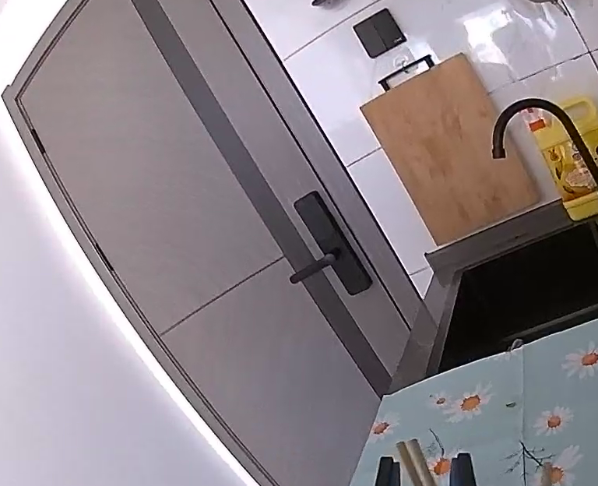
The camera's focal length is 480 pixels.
Q: Let me know the depth of pixel column 578, row 301. (in meters) Leave out the unit.
A: 0.88
Q: Find the depth of pixel column 163, row 248. (in meters) Leave out the unit.
A: 1.42
Q: Checking: how far is pixel column 163, row 248 from pixel column 120, row 145 in meters? Leave out the unit.
A: 0.35
